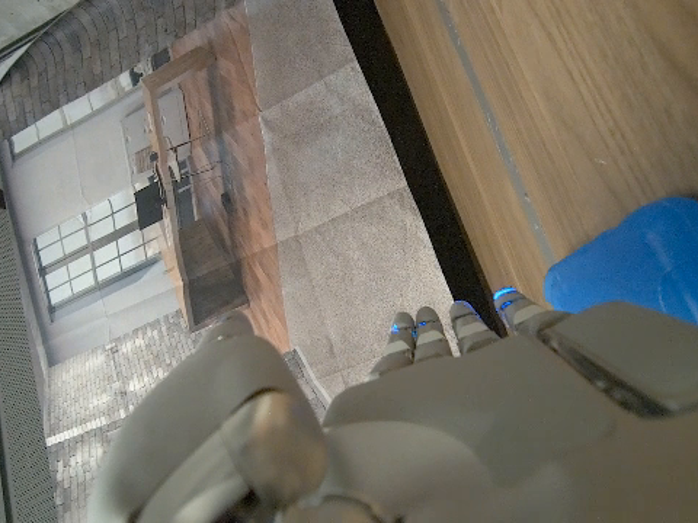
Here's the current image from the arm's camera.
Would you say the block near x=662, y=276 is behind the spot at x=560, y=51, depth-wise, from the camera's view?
No
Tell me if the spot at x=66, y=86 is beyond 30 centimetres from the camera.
Yes
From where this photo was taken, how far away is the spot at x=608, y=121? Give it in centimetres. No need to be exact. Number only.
17
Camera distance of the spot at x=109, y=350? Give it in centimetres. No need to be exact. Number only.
59
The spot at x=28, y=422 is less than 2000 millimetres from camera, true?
Yes
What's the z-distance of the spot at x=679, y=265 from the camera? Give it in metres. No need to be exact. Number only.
0.13
